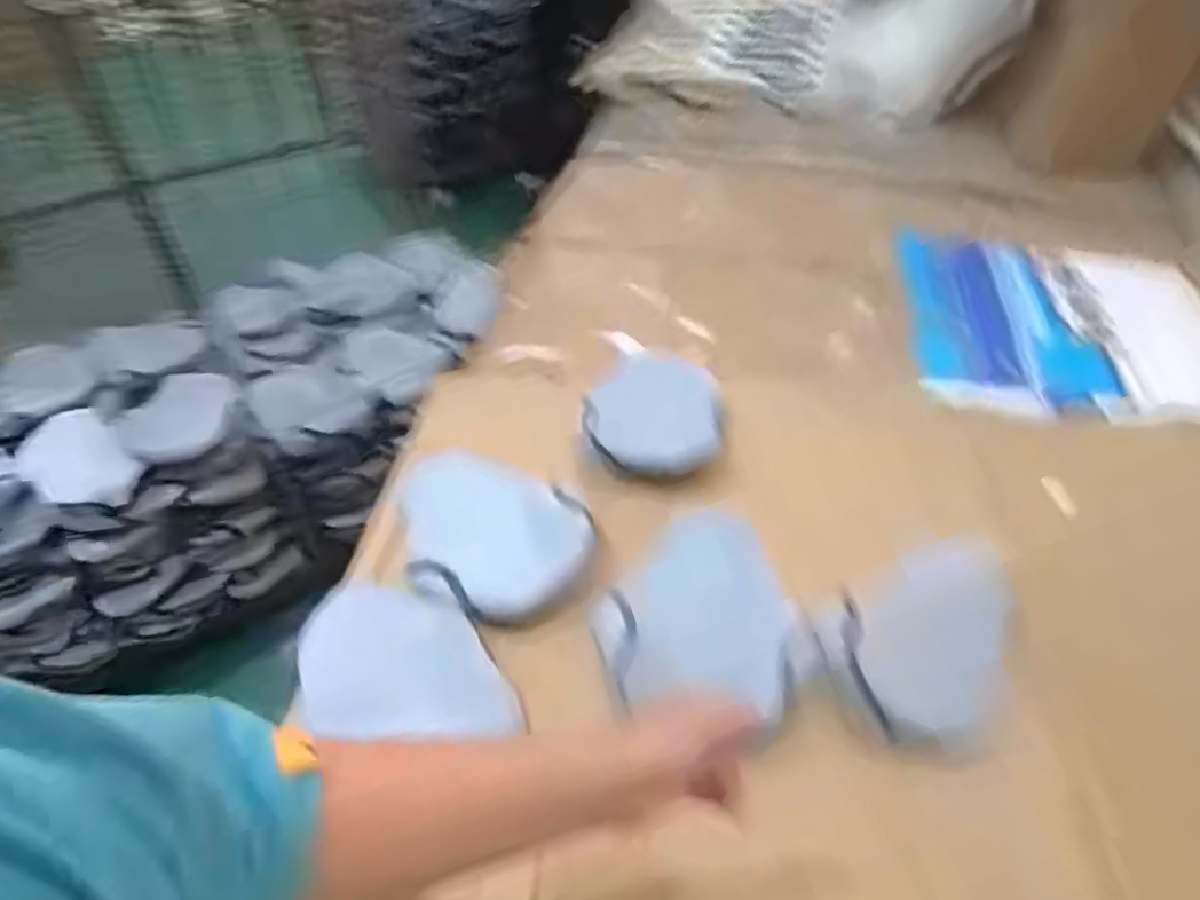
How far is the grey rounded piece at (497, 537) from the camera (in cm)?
84.4
